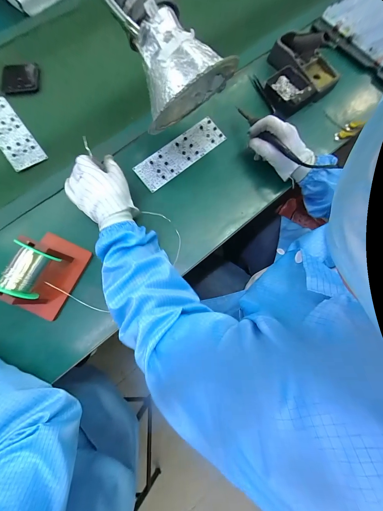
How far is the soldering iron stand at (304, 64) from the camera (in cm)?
47.0
